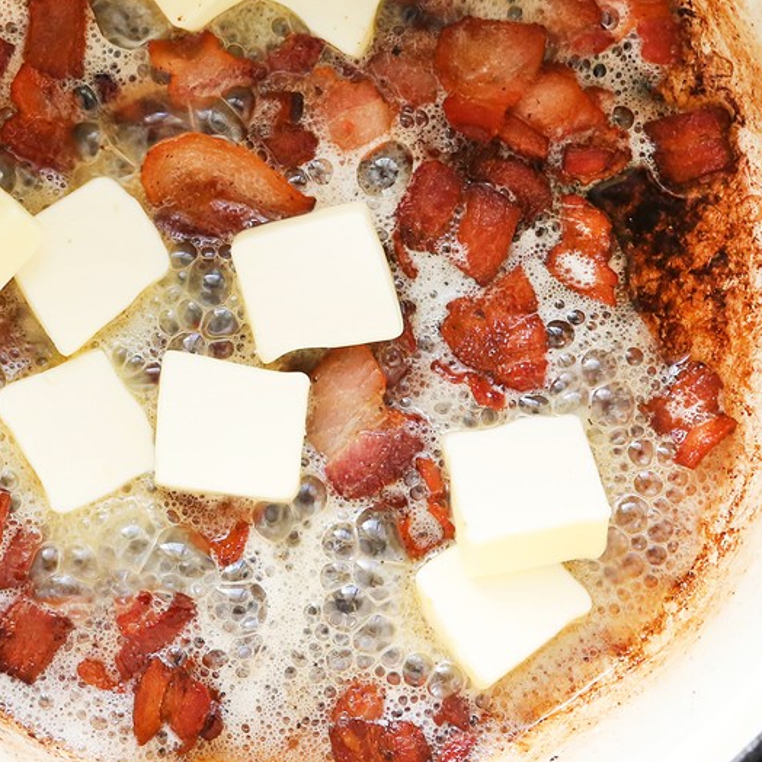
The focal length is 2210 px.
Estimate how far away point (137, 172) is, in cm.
51.1
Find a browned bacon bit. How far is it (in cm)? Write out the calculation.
Location: (215, 186)
Endpoints: (141, 170), (316, 204)
Apparent span = √((316 − 141)² + (204 − 170)²) = 178 px
Actual span ≈ 4.0 cm
Depth = focal length × actual span ÷ apparent span = 2210 × 4.0 ÷ 178 = 49.7 cm
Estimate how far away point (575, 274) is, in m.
0.509
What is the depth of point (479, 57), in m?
0.500
